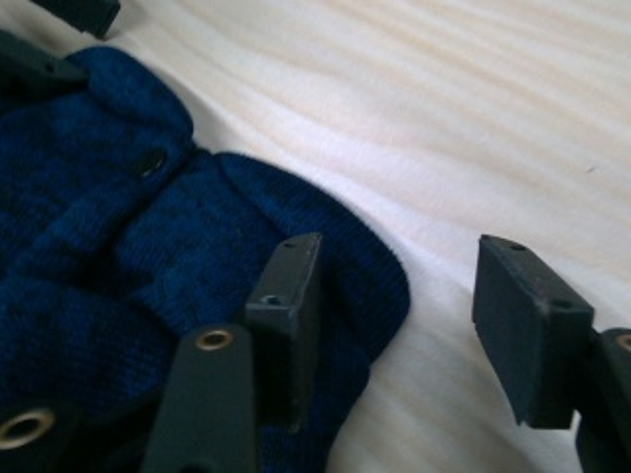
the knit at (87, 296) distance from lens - 0.093 meters
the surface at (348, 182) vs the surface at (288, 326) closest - the surface at (288, 326)
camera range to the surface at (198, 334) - 0.069 meters
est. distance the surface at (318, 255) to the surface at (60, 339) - 0.052 meters
